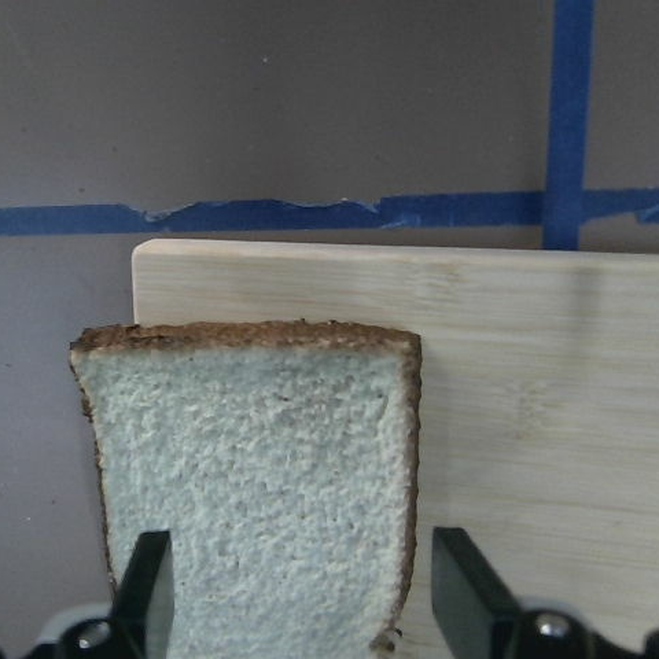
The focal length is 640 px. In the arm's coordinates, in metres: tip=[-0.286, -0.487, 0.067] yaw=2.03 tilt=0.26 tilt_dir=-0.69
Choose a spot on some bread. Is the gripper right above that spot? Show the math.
Bread: at (260, 440)
Where the gripper would land: (317, 501)
Gap right in the picture ≈ -0.017 m
Gap up in the picture ≈ 0.018 m
Picture right, in the arm's axes = (cos(yaw), sin(yaw)) = (cos(2.03), sin(2.03)) = (-0.443, 0.896)
Picture up, in the arm's axes = (-sin(yaw), cos(yaw)) = (-0.896, -0.443)
Move = gap right × picture right + gap up × picture up = -0.017 × (-0.443, 0.896) + 0.018 × (-0.896, -0.443) = (-0.009, -0.023) m
Goal = tip + move = (-0.286, -0.487) + (-0.009, -0.023) = (-0.295, -0.510) m
Length of the move = √((-0.009)² + (-0.023)²) = 0.025 m
Lined up (within 0.02 m)? 0.025 ≥ 0.02, so no
